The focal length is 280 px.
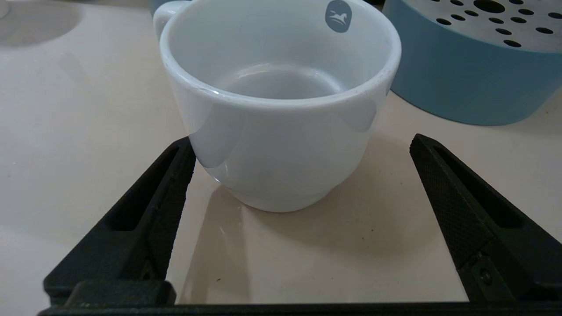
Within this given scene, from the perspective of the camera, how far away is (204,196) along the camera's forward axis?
0.15 metres

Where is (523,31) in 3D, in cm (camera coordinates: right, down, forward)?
(14.4, -7.5, 17.0)

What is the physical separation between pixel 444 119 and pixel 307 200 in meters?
0.12

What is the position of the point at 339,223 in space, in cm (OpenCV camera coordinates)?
(2.9, 3.3, 14.5)

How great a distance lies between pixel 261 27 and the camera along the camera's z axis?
12.6 cm

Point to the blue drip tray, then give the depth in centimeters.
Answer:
[466, 83], 17.0 centimeters

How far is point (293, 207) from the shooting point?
13.8cm

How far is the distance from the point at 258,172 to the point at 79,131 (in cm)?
14.4

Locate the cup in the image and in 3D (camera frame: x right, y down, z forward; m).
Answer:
(281, 127), at (0.000, -0.009, 0.085)

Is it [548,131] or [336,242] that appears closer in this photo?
[336,242]

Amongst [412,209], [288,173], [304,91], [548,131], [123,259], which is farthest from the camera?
[548,131]

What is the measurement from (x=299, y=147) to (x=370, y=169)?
8.6cm

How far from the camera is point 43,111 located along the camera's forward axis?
190 mm

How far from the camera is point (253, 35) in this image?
0.416 feet

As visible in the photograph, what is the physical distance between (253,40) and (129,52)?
15.9 centimetres

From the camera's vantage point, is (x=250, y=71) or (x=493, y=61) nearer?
(x=250, y=71)

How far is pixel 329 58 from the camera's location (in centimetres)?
12.6

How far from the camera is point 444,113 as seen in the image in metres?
0.19

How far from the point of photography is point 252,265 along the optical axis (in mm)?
130
